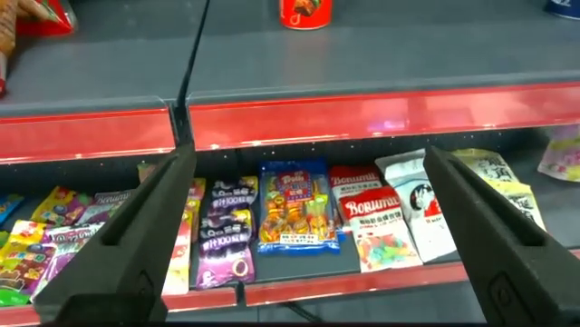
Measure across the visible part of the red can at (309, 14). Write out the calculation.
True span ≈ 6.1 cm
Edge pixels: (280, 14), (331, 14)
Apparent span = 331 - 280 = 51 px
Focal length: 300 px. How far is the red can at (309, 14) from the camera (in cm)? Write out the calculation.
Distance = focal length * true span / apparent span = 300 * 6.1 / 51 = 35.9 cm
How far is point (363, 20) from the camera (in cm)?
37.5
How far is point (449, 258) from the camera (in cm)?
58.8
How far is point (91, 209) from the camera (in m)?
0.662
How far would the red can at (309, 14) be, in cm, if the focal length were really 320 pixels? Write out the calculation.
Distance = focal length * true span / apparent span = 320 * 6.1 / 51 = 38.3 cm
